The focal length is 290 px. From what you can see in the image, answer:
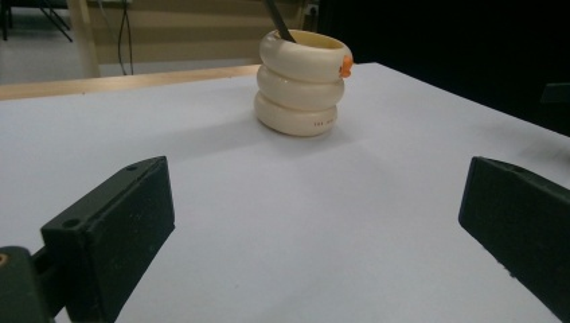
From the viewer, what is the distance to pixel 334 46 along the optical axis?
33.7cm

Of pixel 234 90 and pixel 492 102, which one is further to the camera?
pixel 492 102

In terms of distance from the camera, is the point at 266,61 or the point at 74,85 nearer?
the point at 266,61

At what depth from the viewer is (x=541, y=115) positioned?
3.353ft

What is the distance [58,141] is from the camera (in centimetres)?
26.6

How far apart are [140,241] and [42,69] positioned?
8.561ft

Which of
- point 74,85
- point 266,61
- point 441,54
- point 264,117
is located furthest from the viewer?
point 441,54

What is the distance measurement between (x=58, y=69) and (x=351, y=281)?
256.8cm

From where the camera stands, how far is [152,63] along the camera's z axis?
4.876 ft

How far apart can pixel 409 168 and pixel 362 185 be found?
74 mm

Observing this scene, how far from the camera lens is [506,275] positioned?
0.717 feet

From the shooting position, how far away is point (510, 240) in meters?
0.078

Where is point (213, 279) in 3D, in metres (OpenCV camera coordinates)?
(-0.044, 0.072, 0.179)

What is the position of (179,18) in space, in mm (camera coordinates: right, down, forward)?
(-521, -710, 1437)

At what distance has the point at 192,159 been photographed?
277mm

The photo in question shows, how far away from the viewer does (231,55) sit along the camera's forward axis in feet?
5.637

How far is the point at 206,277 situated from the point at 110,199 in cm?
13.1
